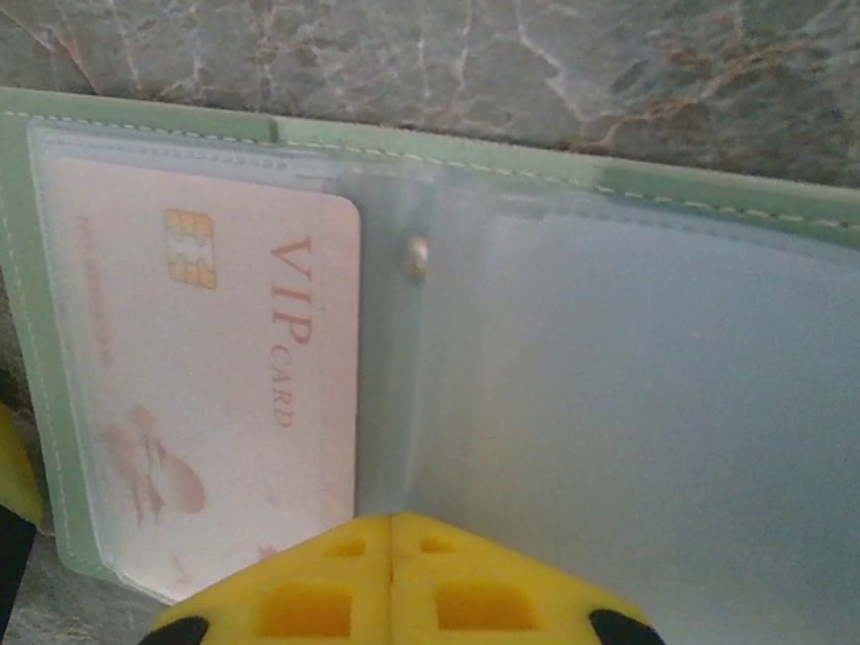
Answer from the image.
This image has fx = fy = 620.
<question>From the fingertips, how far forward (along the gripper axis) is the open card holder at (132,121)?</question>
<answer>~3.5cm</answer>
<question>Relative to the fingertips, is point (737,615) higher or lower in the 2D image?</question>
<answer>lower</answer>
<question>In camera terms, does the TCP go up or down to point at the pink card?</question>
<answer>up</answer>
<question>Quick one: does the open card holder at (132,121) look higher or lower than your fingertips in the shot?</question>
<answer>higher</answer>
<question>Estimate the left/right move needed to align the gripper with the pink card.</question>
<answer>3.1cm to the left</answer>
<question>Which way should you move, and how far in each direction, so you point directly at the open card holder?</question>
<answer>4.2cm to the left, then 5.6cm up</answer>
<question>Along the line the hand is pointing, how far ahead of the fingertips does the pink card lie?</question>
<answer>~2.5cm</answer>
